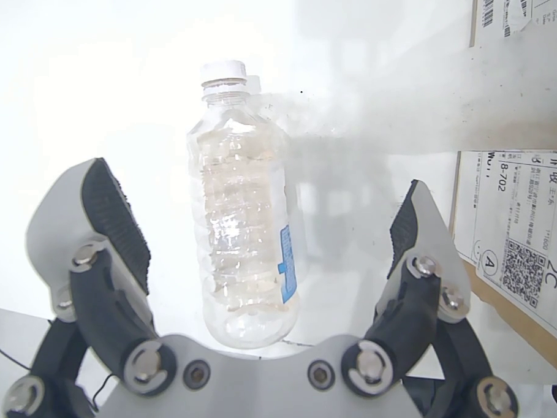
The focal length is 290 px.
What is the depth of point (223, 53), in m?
0.221
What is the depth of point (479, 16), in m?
0.187
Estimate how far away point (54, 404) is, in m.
0.062
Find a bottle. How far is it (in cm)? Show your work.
Location: (236, 151)
Opposite edges: (229, 60), (253, 347)
Size in the image = √((253 - 229)² + (347 - 60)²) = 288 px
Real size ≈ 18.0 cm
Depth = focal length × real size / size in the image = 290 × 18.0 / 288 = 18.1 cm
